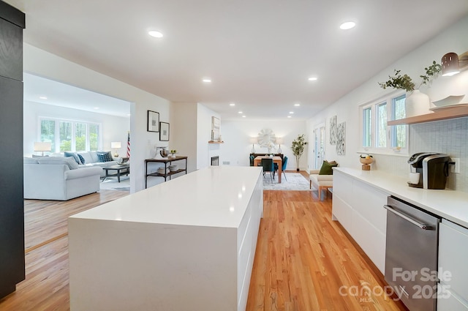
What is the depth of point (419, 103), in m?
2.270
